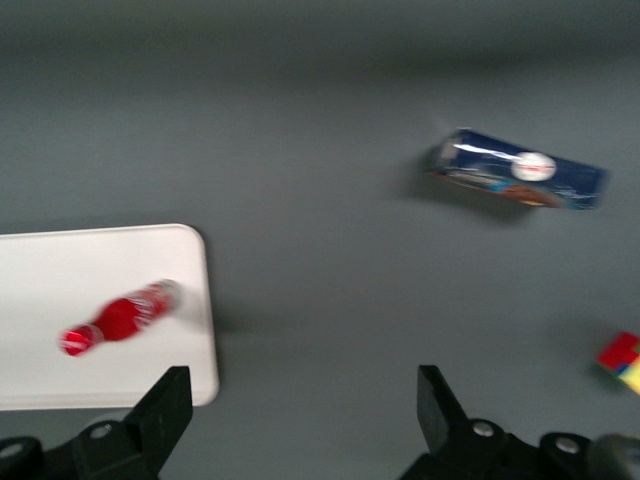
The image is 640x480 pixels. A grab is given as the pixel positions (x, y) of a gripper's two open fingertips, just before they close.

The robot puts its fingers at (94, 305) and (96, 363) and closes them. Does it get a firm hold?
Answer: Yes

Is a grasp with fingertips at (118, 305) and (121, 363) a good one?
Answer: No

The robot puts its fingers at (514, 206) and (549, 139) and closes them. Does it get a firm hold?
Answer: Yes

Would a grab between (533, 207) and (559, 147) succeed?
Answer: Yes

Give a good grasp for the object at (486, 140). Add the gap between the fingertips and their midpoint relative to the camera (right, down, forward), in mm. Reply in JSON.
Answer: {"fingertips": [[498, 200], [536, 136]], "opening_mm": 77, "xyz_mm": [208, -77, 413]}

